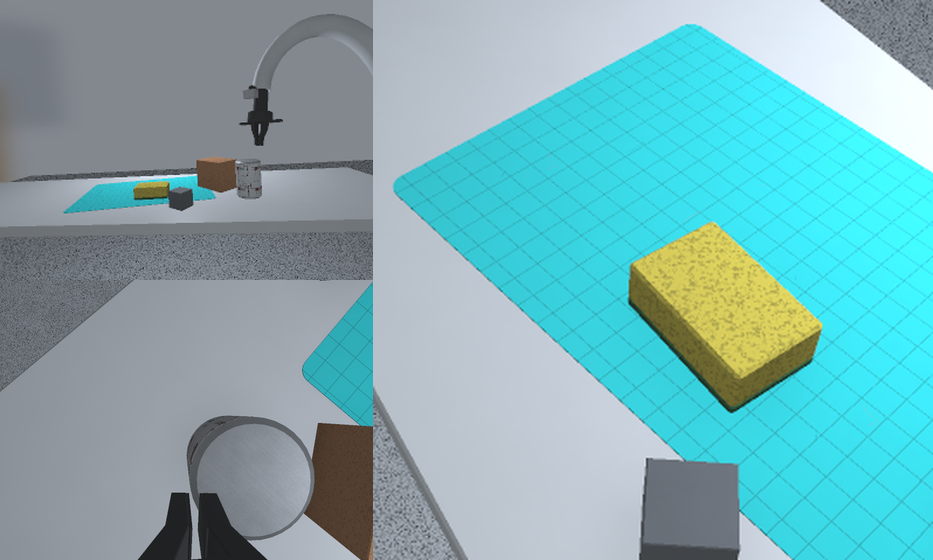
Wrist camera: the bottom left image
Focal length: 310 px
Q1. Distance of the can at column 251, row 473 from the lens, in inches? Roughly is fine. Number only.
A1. 7

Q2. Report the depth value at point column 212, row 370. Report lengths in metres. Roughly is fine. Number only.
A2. 0.29

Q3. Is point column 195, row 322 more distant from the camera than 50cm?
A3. No

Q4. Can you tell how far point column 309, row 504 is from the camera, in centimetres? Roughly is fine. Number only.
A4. 28

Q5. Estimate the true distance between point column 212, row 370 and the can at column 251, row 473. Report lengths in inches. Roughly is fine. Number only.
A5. 5

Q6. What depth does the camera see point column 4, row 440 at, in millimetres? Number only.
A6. 284

